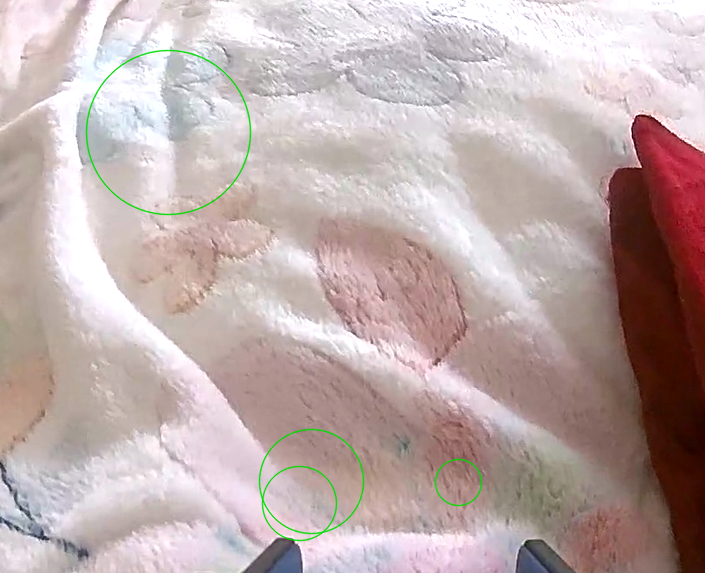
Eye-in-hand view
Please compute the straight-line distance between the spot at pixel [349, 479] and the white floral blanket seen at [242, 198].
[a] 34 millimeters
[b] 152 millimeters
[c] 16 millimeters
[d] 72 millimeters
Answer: [b] 152 millimeters
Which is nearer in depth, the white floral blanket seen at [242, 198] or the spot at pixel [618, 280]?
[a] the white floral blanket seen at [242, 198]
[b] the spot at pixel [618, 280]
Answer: [b] the spot at pixel [618, 280]
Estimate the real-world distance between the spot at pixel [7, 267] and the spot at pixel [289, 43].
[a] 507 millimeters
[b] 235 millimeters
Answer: [b] 235 millimeters
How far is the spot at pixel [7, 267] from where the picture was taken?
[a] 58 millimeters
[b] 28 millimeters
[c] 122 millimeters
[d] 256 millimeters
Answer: [d] 256 millimeters
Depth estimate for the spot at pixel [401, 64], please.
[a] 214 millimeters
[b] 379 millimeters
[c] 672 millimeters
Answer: [b] 379 millimeters
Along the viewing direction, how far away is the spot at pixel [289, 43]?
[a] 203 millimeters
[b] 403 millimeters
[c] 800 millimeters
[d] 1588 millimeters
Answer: [b] 403 millimeters
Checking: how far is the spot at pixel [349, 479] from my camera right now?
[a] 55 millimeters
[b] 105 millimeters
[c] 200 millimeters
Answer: [c] 200 millimeters
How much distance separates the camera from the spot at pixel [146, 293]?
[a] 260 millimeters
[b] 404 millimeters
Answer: [a] 260 millimeters
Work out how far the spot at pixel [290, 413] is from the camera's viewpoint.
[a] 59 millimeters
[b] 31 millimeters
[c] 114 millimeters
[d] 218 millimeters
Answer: [d] 218 millimeters
